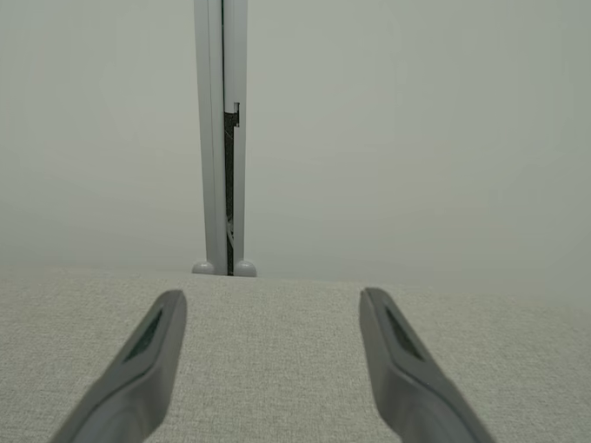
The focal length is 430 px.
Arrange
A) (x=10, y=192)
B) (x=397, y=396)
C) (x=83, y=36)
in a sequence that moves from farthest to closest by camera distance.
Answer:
(x=10, y=192)
(x=83, y=36)
(x=397, y=396)

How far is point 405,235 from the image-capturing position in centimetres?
73.0

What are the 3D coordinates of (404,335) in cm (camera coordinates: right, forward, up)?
(2.3, 8.9, -2.4)

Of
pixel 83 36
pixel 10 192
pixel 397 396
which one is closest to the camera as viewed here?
pixel 397 396

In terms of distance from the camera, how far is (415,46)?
0.63m

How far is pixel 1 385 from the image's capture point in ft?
0.83

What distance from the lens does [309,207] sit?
712 millimetres

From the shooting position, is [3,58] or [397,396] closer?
[397,396]

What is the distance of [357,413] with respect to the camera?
0.873ft

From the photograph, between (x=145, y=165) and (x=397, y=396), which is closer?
(x=397, y=396)

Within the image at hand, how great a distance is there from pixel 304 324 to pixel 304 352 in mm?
44

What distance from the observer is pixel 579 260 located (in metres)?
0.75

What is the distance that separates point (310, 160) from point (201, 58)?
0.708 ft

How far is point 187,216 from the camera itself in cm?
70.4

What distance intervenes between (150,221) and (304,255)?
0.876 feet

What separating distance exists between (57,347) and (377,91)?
537 millimetres

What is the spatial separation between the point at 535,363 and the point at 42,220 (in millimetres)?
715

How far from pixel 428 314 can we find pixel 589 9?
0.51 meters

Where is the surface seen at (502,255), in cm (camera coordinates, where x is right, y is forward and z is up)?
(35.0, 74.4, -5.9)

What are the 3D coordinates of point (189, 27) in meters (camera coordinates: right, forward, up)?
(-0.146, 0.607, 0.266)

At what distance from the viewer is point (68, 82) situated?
0.62m

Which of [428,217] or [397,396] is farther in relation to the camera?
[428,217]

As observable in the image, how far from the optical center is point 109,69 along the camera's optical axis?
0.62m
